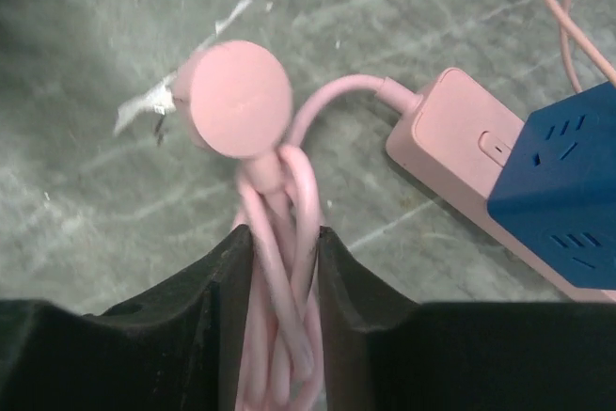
Query: To separate the pink power strip near (451,140) from the gripper, is it good advice to move the pink power strip near (451,140) toward the camera image's right? Return JSON.
Result: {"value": "yes"}
Query: For a vector drawn from the pink power strip near (451,140) to the blue cube socket near (590,198) in image coordinates, does its horizontal component point left or right? Return JSON.
Result: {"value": "right"}
Query: Placing a thin print of this photo face up on a lightbox and looking down, which side would the blue cube socket near (590,198) appear on: right or left? Return JSON.
Result: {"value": "right"}
